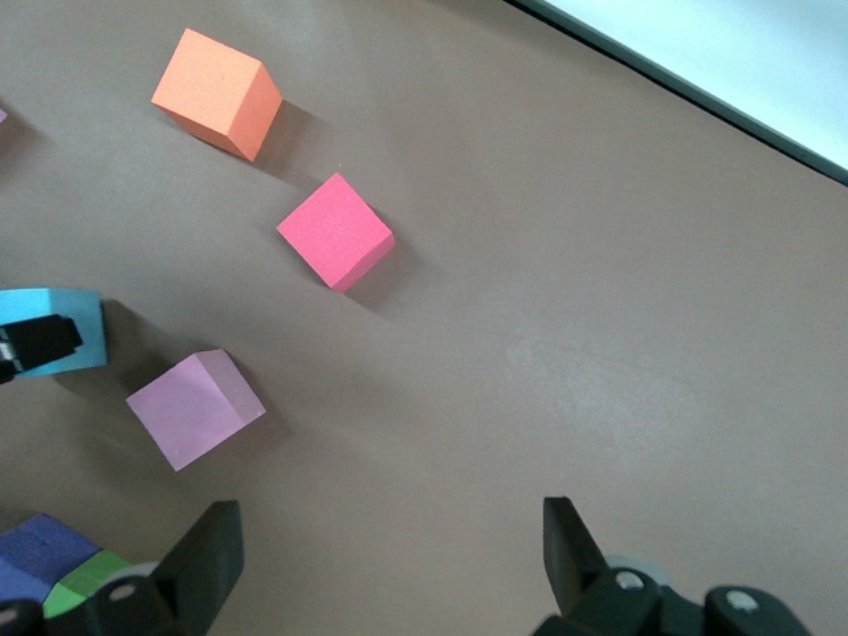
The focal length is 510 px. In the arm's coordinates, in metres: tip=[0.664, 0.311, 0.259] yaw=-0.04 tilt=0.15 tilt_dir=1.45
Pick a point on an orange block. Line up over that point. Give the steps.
Orange block: pixel (216, 89)
Spot straight below the gripper: (407, 401)
Offset right in the picture ≈ -0.132 m
Offset up in the picture ≈ 0.233 m
Picture right, in the arm's axes = (cos(yaw), sin(yaw)) = (cos(-0.04), sin(-0.04)) = (0.999, -0.040)
Picture up, in the arm's axes = (-sin(yaw), cos(yaw)) = (0.040, 0.999)
Move = offset right · picture right + offset up · picture up = -0.132 · (0.999, -0.040) + 0.233 · (0.040, 0.999) = (-0.123, 0.238) m
New position = tip + move = (0.664, 0.311) + (-0.123, 0.238) = (0.541, 0.549) m
Distance to move = √((-0.123)² + 0.238²) = 0.268 m
Already lined up (within 0.02 m)? 0.268 ≥ 0.02, so no
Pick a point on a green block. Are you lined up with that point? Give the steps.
Green block: pixel (84, 582)
Spot straight below the gripper: (407, 401)
Offset right in the picture ≈ -0.238 m
Offset up in the picture ≈ -0.122 m
Picture right, in the arm's axes = (cos(yaw), sin(yaw)) = (cos(-0.04), sin(-0.04)) = (0.999, -0.040)
Picture up, in the arm's axes = (-sin(yaw), cos(yaw)) = (0.040, 0.999)
Move = offset right · picture right + offset up · picture up = -0.238 · (0.999, -0.040) + (-0.122) · (0.040, 0.999) = (-0.243, -0.112) m
New position = tip + move = (0.664, 0.311) + (-0.243, -0.112) = (0.421, 0.199) m
Distance to move = √((-0.243)² + (-0.112)²) = 0.268 m
Lined up (within 0.02 m)? 0.268 ≥ 0.02, so no
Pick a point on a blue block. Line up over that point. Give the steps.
Blue block: pixel (19, 304)
Spot straight below the gripper: (407, 401)
Offset right in the picture ≈ -0.270 m
Offset up in the picture ≈ 0.081 m
Picture right, in the arm's axes = (cos(yaw), sin(yaw)) = (cos(-0.04), sin(-0.04)) = (0.999, -0.040)
Picture up, in the arm's axes = (-sin(yaw), cos(yaw)) = (0.040, 0.999)
Move = offset right · picture right + offset up · picture up = -0.270 · (0.999, -0.040) + 0.081 · (0.040, 0.999) = (-0.266, 0.092) m
New position = tip + move = (0.664, 0.311) + (-0.266, 0.092) = (0.398, 0.403) m
Distance to move = √((-0.266)² + 0.092²) = 0.281 m
Already lined up (within 0.02 m)? 0.281 ≥ 0.02, so no
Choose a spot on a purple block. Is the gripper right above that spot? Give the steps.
Purple block: pixel (202, 403)
Spot straight below the gripper: (407, 401)
Offset right in the picture ≈ -0.144 m
Offset up in the picture ≈ 0.009 m
Picture right, in the arm's axes = (cos(yaw), sin(yaw)) = (cos(-0.04), sin(-0.04)) = (0.999, -0.040)
Picture up, in the arm's axes = (-sin(yaw), cos(yaw)) = (0.040, 0.999)
Move = offset right · picture right + offset up · picture up = -0.144 · (0.999, -0.040) + 0.009 · (0.040, 0.999) = (-0.143, 0.015) m
New position = tip + move = (0.664, 0.311) + (-0.143, 0.015) = (0.521, 0.326) m
Distance to move = √((-0.143)² + 0.015²) = 0.144 m
Lined up (within 0.02 m)? 0.144 ≥ 0.02, so no
